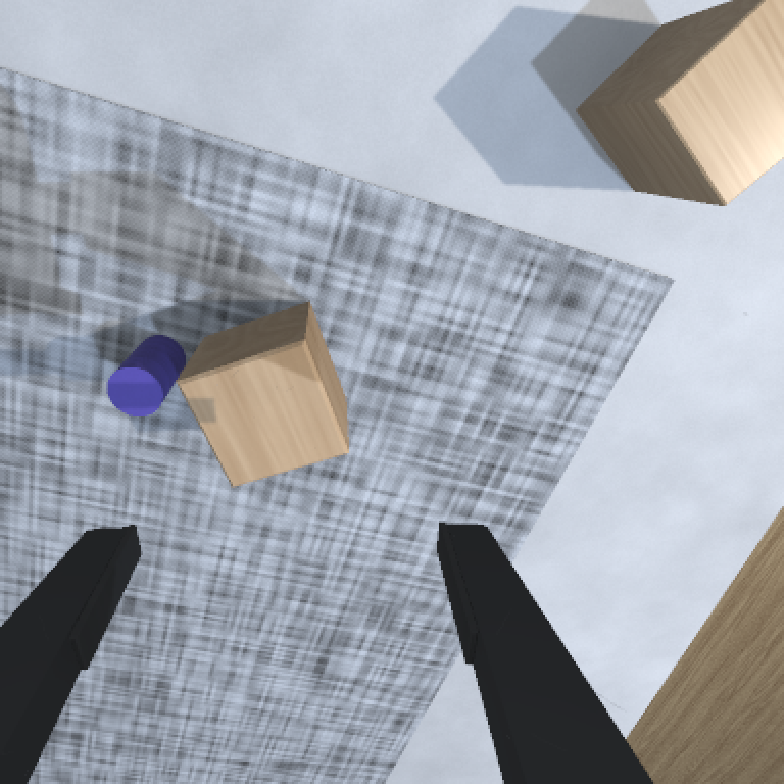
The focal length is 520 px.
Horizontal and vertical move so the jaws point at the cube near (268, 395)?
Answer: Pointing the fingers straight at the cube near (268, 395) calls for a shift of 10 mm left and 5 mm up.
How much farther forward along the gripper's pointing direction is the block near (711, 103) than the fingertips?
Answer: The gripper's remaining advance to be level with the block near (711, 103) is 55 mm.
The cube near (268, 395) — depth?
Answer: The cube near (268, 395) has a depth from the camera of 154 mm.
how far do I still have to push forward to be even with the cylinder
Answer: The axial distance from the jaws to the cylinder is 67 mm.
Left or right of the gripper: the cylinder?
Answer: To center on the cylinder, the arm must translate left.
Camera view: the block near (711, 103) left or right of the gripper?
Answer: Relative to my fingers, the block near (711, 103) is on my right.
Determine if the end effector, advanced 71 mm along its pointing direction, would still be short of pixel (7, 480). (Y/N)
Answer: Y
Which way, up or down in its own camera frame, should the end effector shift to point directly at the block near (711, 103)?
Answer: To face the block near (711, 103) head-on, the arm should shift in its camera frame up.
